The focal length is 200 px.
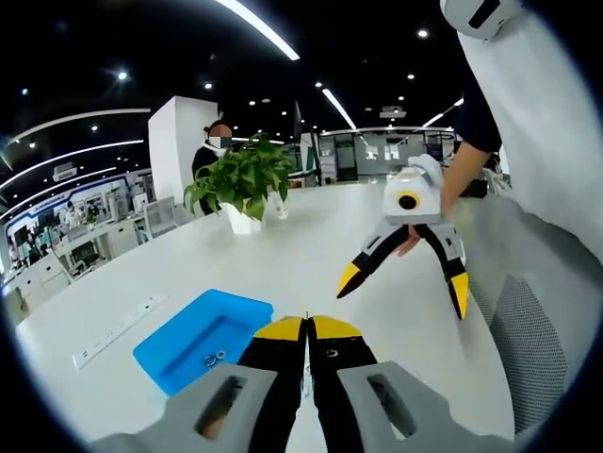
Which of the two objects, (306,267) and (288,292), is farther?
(306,267)

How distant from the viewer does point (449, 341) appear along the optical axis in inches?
6.59

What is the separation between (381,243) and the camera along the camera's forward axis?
254 millimetres

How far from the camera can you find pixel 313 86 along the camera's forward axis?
3.40 metres

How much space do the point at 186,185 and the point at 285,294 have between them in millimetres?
3001

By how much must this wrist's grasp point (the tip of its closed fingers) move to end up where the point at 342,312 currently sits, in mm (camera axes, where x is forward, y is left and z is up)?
(156, -51, -68)

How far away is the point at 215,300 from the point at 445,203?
379mm

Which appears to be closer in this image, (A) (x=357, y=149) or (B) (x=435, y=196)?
(B) (x=435, y=196)

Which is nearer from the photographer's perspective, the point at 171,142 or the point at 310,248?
the point at 310,248

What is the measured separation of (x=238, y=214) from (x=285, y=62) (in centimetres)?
319.6

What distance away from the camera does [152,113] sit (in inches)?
99.73

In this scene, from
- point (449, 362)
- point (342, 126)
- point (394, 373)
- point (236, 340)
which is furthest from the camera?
point (342, 126)

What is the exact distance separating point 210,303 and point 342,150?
5766 mm

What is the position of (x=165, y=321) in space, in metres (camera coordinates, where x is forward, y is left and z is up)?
(0.259, 0.249, -0.168)

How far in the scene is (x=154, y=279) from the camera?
0.40 metres

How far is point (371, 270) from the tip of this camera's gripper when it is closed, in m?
0.16

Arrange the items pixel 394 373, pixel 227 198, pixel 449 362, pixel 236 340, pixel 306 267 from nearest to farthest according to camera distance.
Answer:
pixel 394 373
pixel 449 362
pixel 236 340
pixel 306 267
pixel 227 198

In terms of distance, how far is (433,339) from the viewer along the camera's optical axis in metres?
0.18

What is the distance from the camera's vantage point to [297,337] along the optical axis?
8.2 cm

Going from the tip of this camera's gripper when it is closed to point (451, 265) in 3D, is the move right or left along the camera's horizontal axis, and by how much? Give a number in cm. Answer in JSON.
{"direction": "right", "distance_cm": 16.1}

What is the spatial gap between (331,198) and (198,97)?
3.51 m

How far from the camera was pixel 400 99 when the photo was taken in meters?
3.93

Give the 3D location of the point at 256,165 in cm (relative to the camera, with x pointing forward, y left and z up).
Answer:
(56.7, 14.6, 18.4)

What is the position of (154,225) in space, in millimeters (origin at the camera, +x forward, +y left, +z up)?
(1962, 1872, 22)

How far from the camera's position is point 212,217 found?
109.0 cm

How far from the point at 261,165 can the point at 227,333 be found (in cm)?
49.6

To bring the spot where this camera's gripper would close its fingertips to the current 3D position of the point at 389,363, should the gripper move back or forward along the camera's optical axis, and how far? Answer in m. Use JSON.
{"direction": "back", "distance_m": 0.062}
